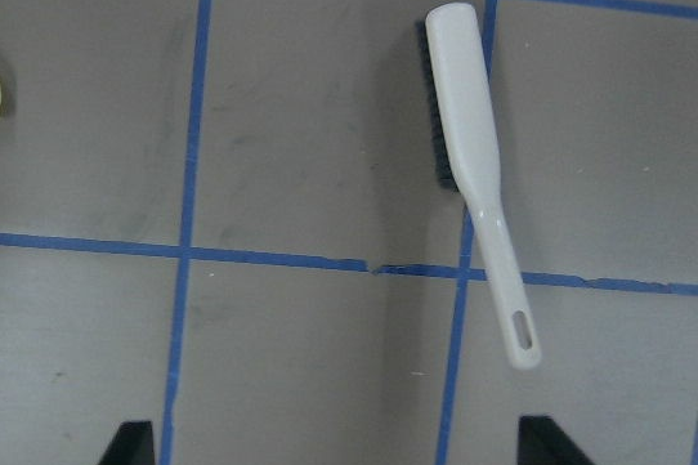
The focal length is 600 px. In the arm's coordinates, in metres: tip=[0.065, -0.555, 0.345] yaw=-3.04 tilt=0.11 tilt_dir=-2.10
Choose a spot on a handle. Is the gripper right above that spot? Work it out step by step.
Handle: at (505, 278)
Going straight down, the gripper lands at: (278, 282)
Offset right in the picture ≈ 0.171 m
Offset up in the picture ≈ 0.005 m
Picture right, in the arm's axes = (cos(yaw), sin(yaw)) = (cos(-3.04), sin(-3.04)) = (-0.995, -0.101)
Picture up, in the arm's axes = (-sin(yaw), cos(yaw)) = (0.101, -0.995)
Move = offset right × picture right + offset up × picture up = 0.171 × (-0.995, -0.101) + 0.005 × (0.101, -0.995) = (-0.170, -0.022) m
New position = tip + move = (0.065, -0.555) + (-0.170, -0.022) = (-0.105, -0.577) m
Length of the move = √((-0.170)² + (-0.022)²) = 0.171 m
Lined up (within 0.02 m)? 0.171 ≥ 0.02, so no
